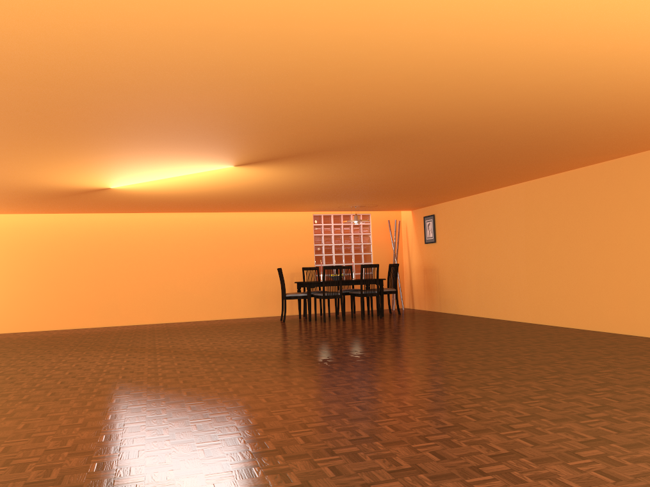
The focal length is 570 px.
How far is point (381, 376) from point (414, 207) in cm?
573

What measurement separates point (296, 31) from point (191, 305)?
7.36m

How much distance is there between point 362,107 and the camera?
3.45 metres

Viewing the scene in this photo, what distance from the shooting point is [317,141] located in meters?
4.31

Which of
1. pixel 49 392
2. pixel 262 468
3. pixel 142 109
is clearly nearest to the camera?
pixel 262 468

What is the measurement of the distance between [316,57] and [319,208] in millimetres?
6422

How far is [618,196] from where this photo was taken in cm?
554

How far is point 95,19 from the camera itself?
213cm

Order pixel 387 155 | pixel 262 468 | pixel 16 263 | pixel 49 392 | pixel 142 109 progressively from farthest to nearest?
1. pixel 16 263
2. pixel 387 155
3. pixel 49 392
4. pixel 142 109
5. pixel 262 468

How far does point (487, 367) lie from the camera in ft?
13.3

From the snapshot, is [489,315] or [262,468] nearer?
[262,468]

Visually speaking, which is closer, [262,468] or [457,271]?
[262,468]

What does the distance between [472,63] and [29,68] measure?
2079 millimetres

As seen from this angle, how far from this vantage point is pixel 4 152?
4.25m

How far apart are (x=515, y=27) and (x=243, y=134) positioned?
2.12 meters

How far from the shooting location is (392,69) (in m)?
2.80

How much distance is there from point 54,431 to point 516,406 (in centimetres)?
231

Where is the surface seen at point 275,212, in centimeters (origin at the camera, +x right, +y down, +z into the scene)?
(-85, -52, 963)

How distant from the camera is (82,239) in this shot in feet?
28.6

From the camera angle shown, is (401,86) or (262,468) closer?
(262,468)

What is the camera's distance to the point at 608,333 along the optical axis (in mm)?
5611

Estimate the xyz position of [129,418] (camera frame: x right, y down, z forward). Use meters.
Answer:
(-1.03, 0.92, 3.00)

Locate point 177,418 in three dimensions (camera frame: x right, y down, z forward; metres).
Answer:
(-0.77, 0.91, 2.96)
